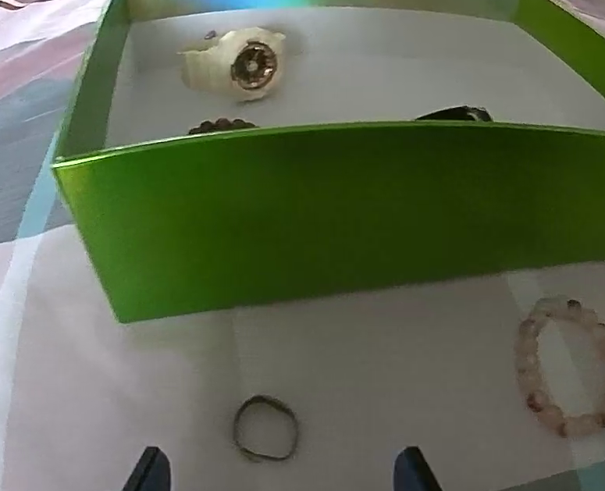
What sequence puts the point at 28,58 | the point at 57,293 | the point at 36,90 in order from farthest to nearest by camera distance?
1. the point at 28,58
2. the point at 36,90
3. the point at 57,293

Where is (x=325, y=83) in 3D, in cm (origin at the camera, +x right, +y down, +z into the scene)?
(1.5, -10.0, 28.5)

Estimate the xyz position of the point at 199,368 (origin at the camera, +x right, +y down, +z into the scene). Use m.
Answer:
(-0.034, 0.040, 0.153)

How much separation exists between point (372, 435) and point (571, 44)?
27.7 centimetres

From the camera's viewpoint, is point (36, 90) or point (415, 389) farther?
point (36, 90)

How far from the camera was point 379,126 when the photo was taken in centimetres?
12.4

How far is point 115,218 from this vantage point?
0.417 feet

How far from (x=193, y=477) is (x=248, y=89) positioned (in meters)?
0.202

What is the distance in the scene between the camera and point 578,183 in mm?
154

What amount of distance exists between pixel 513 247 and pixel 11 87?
345 millimetres

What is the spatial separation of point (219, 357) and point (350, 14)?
0.246 meters

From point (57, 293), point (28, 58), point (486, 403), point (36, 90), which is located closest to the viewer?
point (486, 403)

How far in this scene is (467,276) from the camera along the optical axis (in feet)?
0.611

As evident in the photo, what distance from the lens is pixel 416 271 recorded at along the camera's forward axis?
0.577 ft

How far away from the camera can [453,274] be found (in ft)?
0.600

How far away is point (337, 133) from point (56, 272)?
0.129 m

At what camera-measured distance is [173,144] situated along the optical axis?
115 mm

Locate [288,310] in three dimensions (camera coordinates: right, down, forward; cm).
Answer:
(-0.5, 2.3, 17.2)

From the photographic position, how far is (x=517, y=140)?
0.135m

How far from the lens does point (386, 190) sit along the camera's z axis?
0.466 ft

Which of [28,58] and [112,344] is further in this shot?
[28,58]

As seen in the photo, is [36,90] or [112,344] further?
[36,90]

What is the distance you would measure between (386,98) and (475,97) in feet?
0.214
